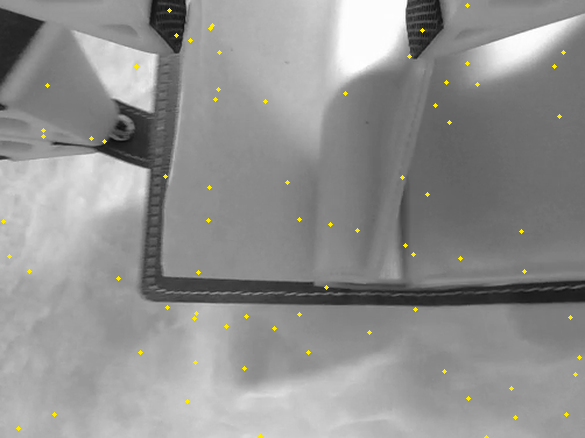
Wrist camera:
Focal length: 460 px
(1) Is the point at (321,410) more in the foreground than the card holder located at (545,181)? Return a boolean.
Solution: False
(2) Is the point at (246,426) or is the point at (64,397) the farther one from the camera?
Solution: The point at (64,397) is deeper.
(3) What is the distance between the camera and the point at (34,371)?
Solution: Roughly 10.8 inches from the viewpoint.
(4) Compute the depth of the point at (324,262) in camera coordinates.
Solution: It's about 4.9 inches away.
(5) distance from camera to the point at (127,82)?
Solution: I'd say 10.5 inches.
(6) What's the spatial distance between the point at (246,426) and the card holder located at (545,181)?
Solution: Roughly 4.6 inches.
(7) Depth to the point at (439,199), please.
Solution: Roughly 4.7 inches.
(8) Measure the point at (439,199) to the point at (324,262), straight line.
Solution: Roughly 1.4 inches in a straight line.
